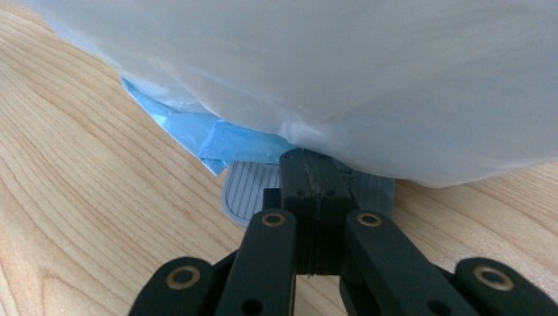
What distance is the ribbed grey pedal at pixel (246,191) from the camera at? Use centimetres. about 11.1 cm
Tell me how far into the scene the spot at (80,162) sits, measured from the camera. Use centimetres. about 15.7 cm
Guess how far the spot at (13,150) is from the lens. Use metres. about 0.170 m
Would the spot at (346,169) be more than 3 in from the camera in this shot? yes
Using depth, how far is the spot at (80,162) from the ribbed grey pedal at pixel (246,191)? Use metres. about 0.108 m
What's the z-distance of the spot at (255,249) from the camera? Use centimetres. about 6.0 cm
